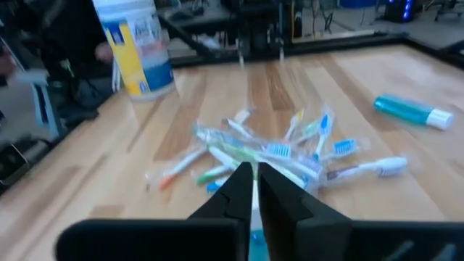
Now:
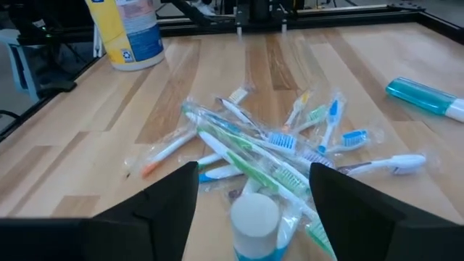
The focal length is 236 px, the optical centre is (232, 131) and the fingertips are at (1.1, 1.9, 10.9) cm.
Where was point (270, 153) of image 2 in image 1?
[269, 161]
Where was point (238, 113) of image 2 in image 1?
[241, 131]
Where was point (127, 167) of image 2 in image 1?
[147, 181]
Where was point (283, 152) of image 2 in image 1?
[281, 160]
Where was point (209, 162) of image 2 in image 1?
[219, 172]
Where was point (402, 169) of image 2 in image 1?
[386, 170]
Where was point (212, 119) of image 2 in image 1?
[219, 137]
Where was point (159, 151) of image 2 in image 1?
[174, 166]
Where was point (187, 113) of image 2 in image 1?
[197, 133]
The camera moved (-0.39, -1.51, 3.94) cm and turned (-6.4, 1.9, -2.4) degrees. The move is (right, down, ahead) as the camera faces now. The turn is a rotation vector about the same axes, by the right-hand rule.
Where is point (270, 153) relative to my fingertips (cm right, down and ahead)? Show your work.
Same point in image 1: (269, 161)
Lens distortion: small
Corrected for the turn = (269, 161) rotated by (6.4, -1.9, 2.4) degrees = (260, 136)
Parallax in y = 136 − 153 = -17 px
Pixels from centre = 136 − 131 = 5 px
Depth = (focal length × move down − pixels from centre × move ahead) ÷ parallax = (236 × (-1.51) − 5 × 3.94) ÷ (-17) = (-356.36 − 19.7) ÷ (-17) = -376.06 ÷ (-17) = 22.1 cm
Right of the camera = (x − centre x) × depth ÷ focal length = (270 − 232) × 22.1 ÷ 236 = 3.6 cm
Down from the camera = (y − centre y) × depth ÷ focal length = (153 − 131) × 22.1 ÷ 236 = 2.1 cm
Offset = (right, down, depth) − fingertips = (3.6, 2.1, 22.1) − (1.1, 1.9, 10.9) = (2.5, 0.2, 11.2) cm
Is that point where the fingertips would close? no
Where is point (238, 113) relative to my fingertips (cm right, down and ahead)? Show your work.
Same point in image 1: (241, 131)
Lens distortion: small
Corrected for the turn = (241, 131) rotated by (6.4, -1.9, 2.4) degrees = (234, 105)
Parallax in y = 105 − 113 = -8 px, too small to triangulate
Depth by eye ≈ 28.4 cm
Right of the camera = (x − centre x) × depth ÷ focal length = (238 − 232) × 28.4 ÷ 236 = 0.7 cm
Down from the camera = (y − centre y) × depth ÷ focal length = (113 − 131) × 28.4 ÷ 236 = -2.2 cm
Offset = (right, down, depth) − fingertips = (0.7, -2.2, 28.4) − (1.1, 1.9, 10.9) = (-0.4, -4.1, 17.5) cm
Is that point where the fingertips would close? no
